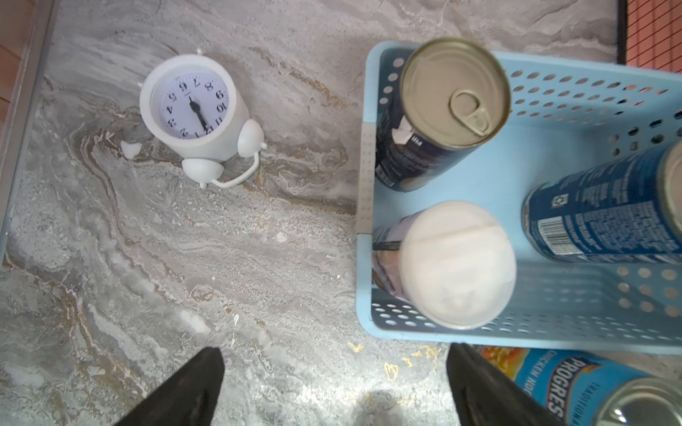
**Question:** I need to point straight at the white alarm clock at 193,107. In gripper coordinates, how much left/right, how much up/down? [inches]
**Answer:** The sideways and vertical offset from the gripper's axis to the white alarm clock at 193,107 is 5.2 inches left and 2.9 inches up.

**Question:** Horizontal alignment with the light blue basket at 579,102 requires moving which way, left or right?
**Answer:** Right, judging by the image.

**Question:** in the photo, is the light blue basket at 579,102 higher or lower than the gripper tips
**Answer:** In the photo, the light blue basket at 579,102 appears higher than the gripper tips.

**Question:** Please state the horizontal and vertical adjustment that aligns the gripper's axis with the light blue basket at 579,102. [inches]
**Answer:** It's 9.2 inches right and 3.0 inches up in the gripper's frame.

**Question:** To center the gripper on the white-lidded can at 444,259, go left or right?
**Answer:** Right for the white-lidded can at 444,259.

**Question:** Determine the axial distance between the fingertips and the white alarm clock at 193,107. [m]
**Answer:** Still 0.181 metres.

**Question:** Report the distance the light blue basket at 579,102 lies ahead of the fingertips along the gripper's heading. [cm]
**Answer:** 18.7 centimetres ahead.

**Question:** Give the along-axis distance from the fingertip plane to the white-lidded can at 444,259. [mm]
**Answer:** Estimated 43 millimetres.

